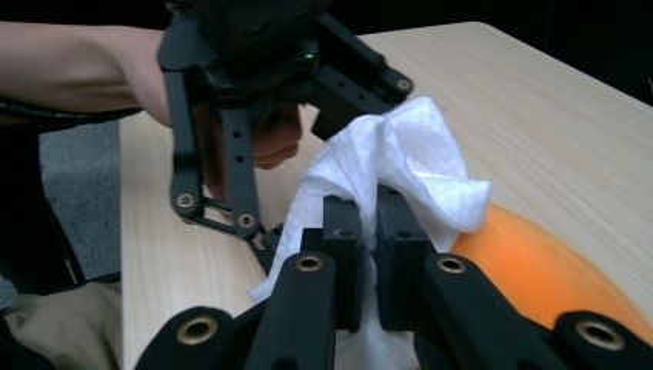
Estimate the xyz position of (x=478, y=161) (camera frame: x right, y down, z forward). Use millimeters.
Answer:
(149, -23, 328)

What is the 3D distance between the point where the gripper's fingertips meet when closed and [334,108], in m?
0.060

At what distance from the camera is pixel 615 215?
284mm

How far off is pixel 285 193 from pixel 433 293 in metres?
0.232

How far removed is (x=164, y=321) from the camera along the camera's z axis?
20.5 centimetres

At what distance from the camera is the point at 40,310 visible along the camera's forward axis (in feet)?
0.943

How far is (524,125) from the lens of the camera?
1.231ft

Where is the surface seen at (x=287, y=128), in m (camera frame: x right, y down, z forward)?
(-0.022, -0.032, 0.189)

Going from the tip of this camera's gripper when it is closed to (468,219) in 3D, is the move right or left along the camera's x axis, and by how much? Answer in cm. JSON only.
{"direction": "right", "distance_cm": 3.1}

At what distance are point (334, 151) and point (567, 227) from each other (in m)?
0.267

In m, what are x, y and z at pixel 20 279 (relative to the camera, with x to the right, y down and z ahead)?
(-0.361, 0.112, 0.393)

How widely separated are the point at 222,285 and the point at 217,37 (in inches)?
6.26

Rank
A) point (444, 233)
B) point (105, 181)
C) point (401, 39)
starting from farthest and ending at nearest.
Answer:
point (105, 181) → point (401, 39) → point (444, 233)

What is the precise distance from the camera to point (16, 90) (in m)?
0.219

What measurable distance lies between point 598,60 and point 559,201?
1455 mm

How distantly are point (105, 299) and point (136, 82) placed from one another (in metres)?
0.219

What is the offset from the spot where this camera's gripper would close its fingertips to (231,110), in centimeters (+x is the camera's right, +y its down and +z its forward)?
(-4.7, -3.7, 2.5)

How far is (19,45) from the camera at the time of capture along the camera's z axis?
0.671 ft

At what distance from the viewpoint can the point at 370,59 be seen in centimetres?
15.6

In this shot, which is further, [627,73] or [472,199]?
[627,73]

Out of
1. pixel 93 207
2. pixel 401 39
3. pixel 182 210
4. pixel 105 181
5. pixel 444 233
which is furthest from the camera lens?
pixel 105 181

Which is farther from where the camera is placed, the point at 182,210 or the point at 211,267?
the point at 211,267

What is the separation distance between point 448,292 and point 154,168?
0.300 m

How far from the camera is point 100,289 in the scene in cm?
31.1

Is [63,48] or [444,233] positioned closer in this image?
[444,233]

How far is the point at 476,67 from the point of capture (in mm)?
475

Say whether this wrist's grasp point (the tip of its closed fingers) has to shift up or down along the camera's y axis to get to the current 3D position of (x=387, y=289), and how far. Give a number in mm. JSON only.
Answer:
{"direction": "down", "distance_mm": 17}
